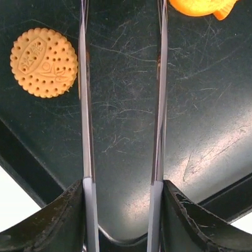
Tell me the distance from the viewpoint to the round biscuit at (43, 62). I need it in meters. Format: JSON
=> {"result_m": 0.193}
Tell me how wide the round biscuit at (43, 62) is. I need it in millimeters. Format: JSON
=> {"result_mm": 48}
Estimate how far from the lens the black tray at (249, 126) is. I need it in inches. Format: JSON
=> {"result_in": 9.1}
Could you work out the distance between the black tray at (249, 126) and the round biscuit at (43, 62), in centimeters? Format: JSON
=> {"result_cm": 17.4}
